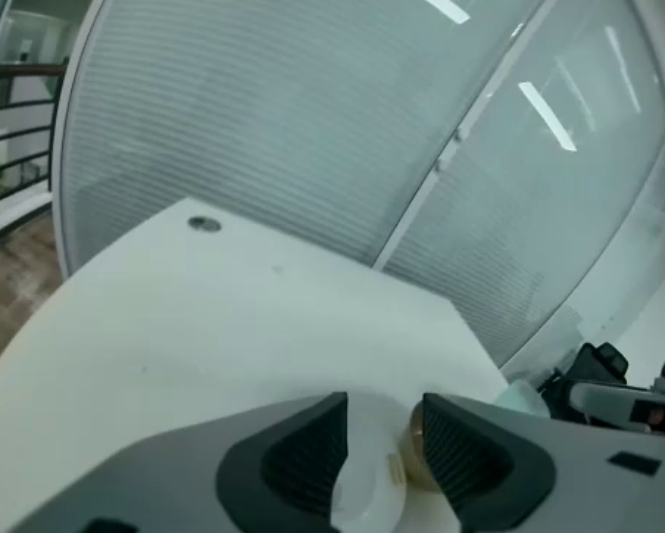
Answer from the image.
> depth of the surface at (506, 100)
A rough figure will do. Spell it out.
forty-three centimetres
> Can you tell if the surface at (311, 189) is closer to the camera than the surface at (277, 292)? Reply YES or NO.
NO
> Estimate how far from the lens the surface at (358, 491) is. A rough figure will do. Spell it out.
fourteen centimetres
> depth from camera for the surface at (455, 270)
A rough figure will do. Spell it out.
sixty-eight centimetres
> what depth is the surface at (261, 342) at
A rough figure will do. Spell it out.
twenty-five centimetres
